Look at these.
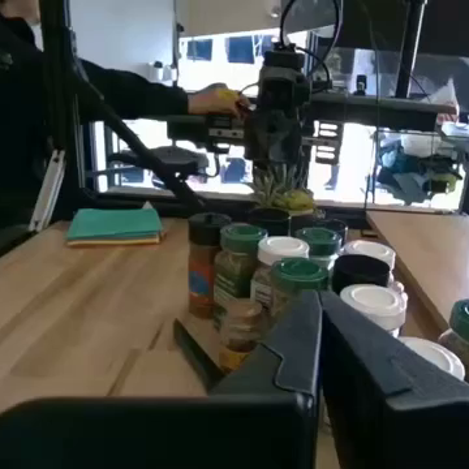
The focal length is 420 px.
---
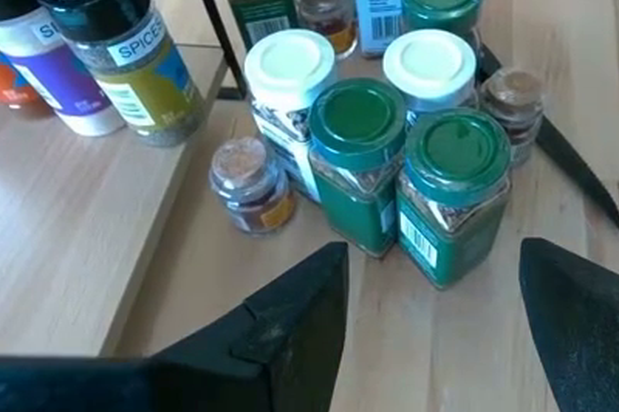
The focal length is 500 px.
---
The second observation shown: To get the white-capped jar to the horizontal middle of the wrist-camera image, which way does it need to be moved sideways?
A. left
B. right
A

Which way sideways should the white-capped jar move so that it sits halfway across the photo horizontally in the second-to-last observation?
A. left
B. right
A

